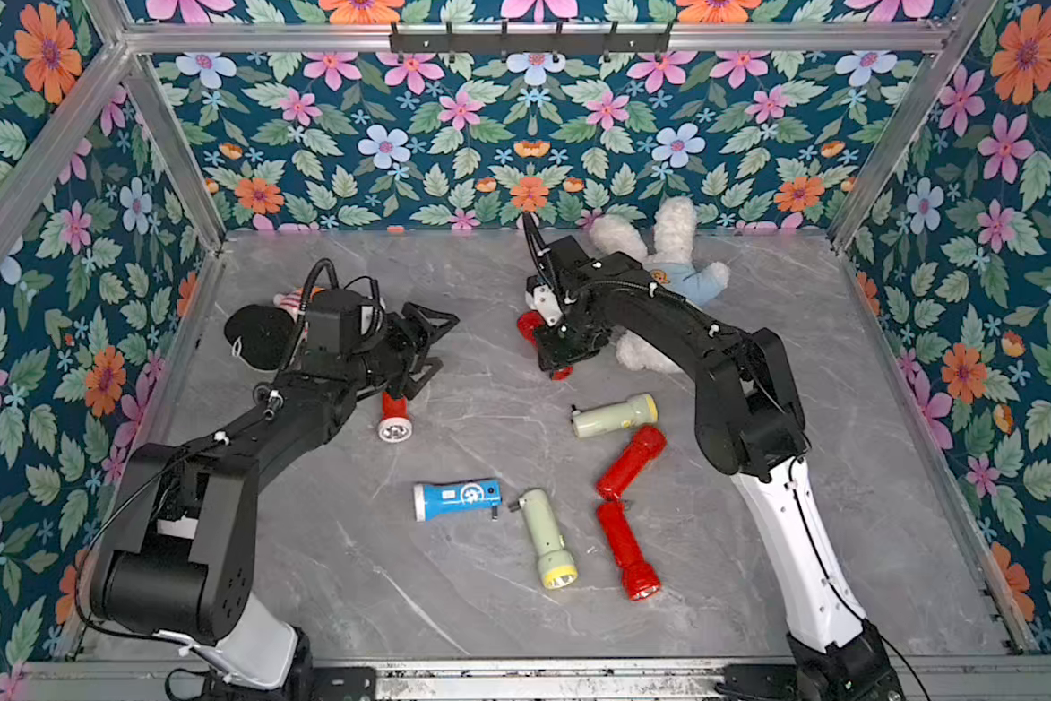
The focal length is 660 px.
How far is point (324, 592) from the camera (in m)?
0.833
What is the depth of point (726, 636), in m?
0.803
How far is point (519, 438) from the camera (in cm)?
96.8
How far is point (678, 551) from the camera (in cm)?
86.3
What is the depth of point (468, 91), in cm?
103.6
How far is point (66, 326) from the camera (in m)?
0.870
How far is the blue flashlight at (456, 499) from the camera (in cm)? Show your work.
Edge pixels: (411, 499), (501, 499)
Physical span ≈ 12.0 cm
Span in the image = 501 − 411 = 90 px
Distance from the camera = focal length × physical span ÷ span in the image = 660 × 12.0 ÷ 90 = 88.0 cm
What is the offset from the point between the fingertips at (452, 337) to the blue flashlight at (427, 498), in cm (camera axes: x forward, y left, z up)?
-4.0, 3.0, -20.9
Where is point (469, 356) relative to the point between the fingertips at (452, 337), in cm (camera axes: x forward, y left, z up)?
15.4, -1.6, -4.0
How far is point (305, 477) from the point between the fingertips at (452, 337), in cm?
29.5
